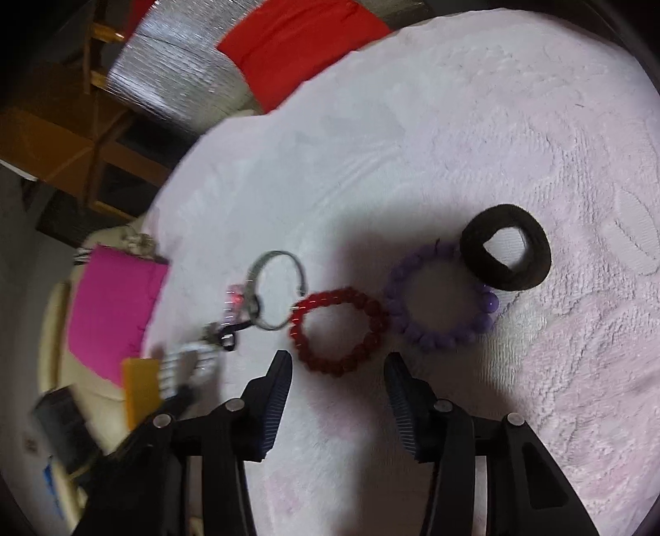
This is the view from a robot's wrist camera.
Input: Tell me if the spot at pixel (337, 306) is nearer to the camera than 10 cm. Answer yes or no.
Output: No.
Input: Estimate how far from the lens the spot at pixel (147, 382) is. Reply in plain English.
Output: Somewhere near 30.6 cm.
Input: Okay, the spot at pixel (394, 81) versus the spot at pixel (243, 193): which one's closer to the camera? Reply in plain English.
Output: Going with the spot at pixel (394, 81).
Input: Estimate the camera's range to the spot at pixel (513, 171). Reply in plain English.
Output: Roughly 10.8 cm from the viewpoint.
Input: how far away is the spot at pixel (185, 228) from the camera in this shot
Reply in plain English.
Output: 53.7 cm or so.
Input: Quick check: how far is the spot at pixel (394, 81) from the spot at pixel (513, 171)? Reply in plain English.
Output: Approximately 18.4 cm.
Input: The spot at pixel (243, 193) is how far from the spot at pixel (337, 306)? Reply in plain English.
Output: 25.6 cm
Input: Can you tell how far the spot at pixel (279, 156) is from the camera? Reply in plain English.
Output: Maybe 29.1 cm.
